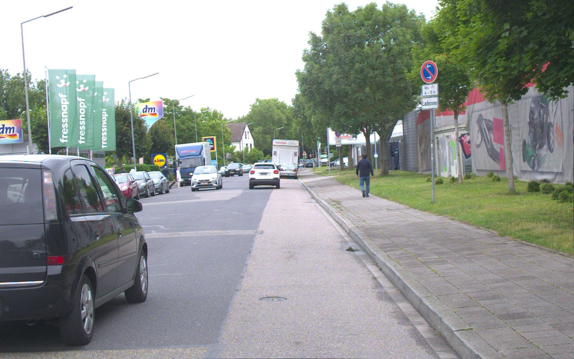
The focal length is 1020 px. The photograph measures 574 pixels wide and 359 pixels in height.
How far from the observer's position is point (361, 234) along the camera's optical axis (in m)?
20.4

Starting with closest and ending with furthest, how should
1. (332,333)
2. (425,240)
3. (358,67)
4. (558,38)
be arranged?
(332,333)
(558,38)
(425,240)
(358,67)

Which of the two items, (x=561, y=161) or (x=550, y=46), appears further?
(x=561, y=161)

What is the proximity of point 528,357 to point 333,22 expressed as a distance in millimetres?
56405

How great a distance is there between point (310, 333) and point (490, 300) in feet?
6.28

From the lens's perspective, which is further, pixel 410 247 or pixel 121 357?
pixel 410 247

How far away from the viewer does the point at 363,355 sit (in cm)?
814

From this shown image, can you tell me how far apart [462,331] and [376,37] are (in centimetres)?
5091

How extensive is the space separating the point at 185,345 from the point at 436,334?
2301 millimetres

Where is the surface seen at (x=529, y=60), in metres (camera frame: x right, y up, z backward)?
(3.89, 1.83, -16.33)

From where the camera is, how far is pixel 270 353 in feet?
26.6

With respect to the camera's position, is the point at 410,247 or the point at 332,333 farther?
the point at 410,247

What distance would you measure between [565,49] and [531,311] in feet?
25.5

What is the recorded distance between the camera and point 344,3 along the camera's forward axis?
202ft

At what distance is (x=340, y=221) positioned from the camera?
86.4 ft

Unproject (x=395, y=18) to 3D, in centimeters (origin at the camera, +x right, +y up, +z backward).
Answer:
(641, 903, -5929)

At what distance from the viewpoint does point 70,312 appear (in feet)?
25.7

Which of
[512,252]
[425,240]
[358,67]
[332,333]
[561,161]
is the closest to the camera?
[332,333]

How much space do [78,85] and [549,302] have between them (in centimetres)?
4530

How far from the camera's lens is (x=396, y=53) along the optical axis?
5838 cm

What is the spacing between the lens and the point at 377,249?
16745 millimetres

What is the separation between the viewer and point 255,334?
357 inches

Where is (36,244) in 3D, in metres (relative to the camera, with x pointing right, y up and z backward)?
(-1.86, -0.51, -7.64)
